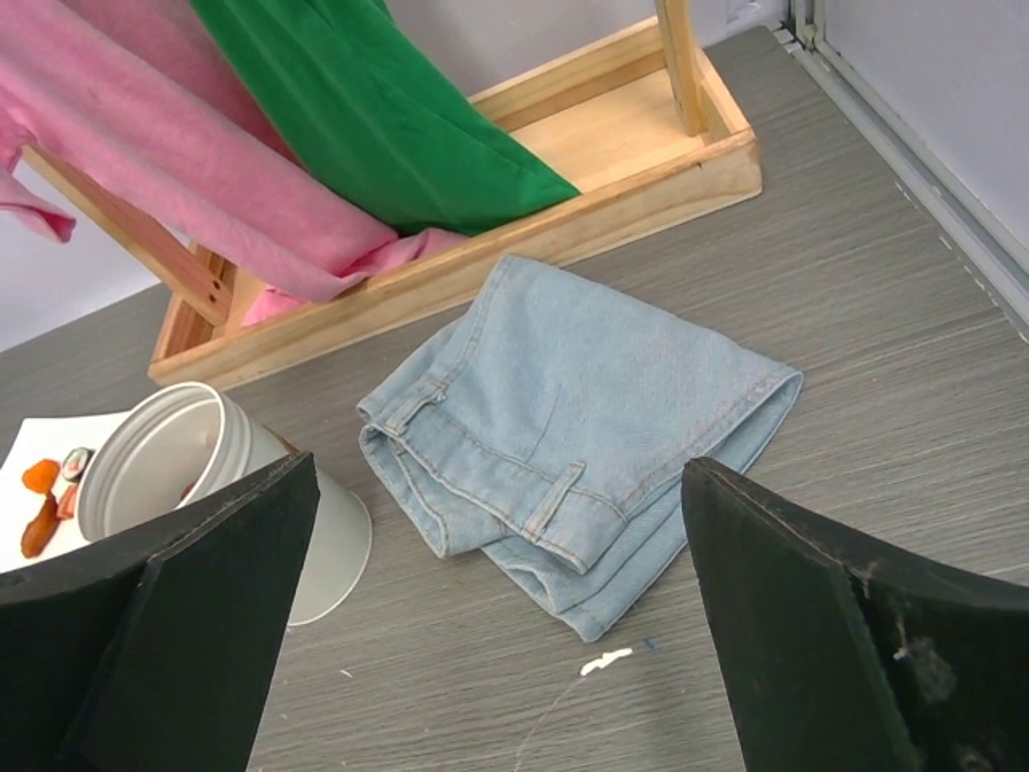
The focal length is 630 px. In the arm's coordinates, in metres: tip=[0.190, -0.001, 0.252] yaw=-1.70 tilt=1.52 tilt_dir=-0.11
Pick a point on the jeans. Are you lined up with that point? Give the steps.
Jeans: at (531, 438)
Spot straight below the gripper: (673, 685)
Offset right in the image ~ -0.070 m
Offset up in the image ~ 0.158 m
Image right, in the arm's axes = (cos(yaw), sin(yaw)) = (cos(-1.70), sin(-1.70)) = (-0.129, -0.992)
Image up, in the arm's axes = (-sin(yaw), cos(yaw)) = (0.992, -0.129)
Move = offset right * image right + offset up * image up = -0.070 * (-0.129, -0.992) + 0.158 * (0.992, -0.129) = (0.166, 0.049) m
Goal = tip + move = (0.190, -0.001) + (0.166, 0.049) = (0.356, 0.048) m
Length of the move = sqrt(0.166**2 + 0.049**2) = 0.173 m
Lined up (within 0.02 m)? 0.173 >= 0.02, so no
